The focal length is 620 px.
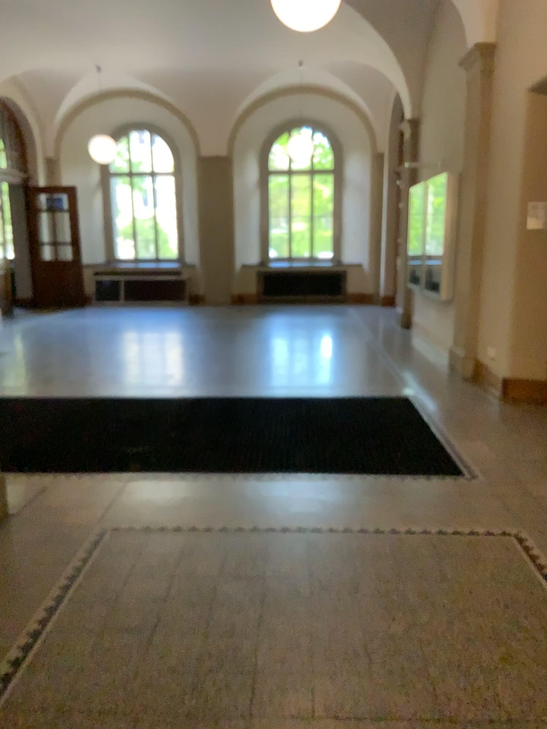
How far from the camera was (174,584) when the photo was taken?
267 cm

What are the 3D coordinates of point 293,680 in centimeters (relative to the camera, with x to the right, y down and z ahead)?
(7, 109, 209)

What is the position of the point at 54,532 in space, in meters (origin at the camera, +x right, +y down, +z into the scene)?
(-1.11, 0.89, 3.14)

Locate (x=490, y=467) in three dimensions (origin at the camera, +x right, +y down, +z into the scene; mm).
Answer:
(1393, 708, 3961)

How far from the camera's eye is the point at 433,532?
10.2ft

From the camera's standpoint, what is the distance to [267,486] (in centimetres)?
368

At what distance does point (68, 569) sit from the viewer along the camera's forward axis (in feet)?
9.15

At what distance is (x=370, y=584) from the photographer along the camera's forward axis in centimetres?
265

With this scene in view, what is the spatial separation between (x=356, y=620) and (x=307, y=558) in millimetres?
499

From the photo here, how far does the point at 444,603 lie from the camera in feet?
8.21

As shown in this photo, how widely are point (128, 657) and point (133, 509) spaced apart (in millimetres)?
1242

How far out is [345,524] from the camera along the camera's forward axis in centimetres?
320

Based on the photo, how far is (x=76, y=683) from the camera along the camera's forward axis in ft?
6.81

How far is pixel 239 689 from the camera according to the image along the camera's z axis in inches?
80.7

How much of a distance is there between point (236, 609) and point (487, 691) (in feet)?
3.17
